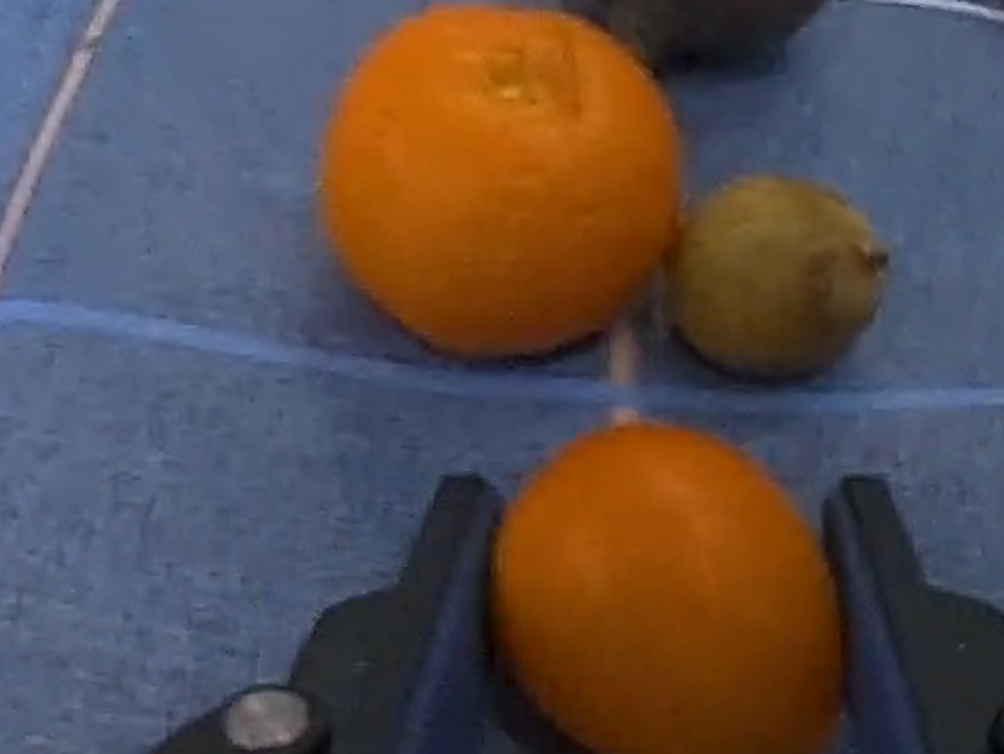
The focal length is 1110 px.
Prompt: Pulling the small orange at (667, 607) to centre it in the picture: is the trailing edge its right or left side?
Response: right

Prompt: The brown-green fruit at (776, 277) would end up on which side, left or right, if the picture were turned through 180°?
Response: left

Prompt: A caption banner slides in from one edge of the photo. From which edge, bottom or top, must it come to cover the small orange at (667, 607) before the brown-green fruit at (776, 277)?
Response: bottom

